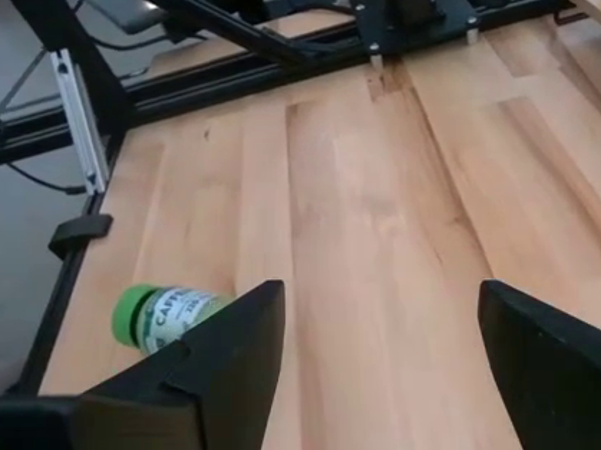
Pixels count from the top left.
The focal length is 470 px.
Q: Checking: how far is the surface at 340,35 from my camera right now?
[A] 29.2 centimeters [B] 15.5 centimeters [C] 54.9 centimeters [D] 103.2 centimeters
A: [C]
Q: Farther one, the surface at 138,430 or the surface at 495,161?
[A] the surface at 495,161 [B] the surface at 138,430
A: [A]
Q: From this vantage point, how far off is the surface at 525,217?
[A] 6.9 centimeters [B] 32.4 centimeters [C] 70.1 centimeters [D] 15.0 centimeters
A: [B]
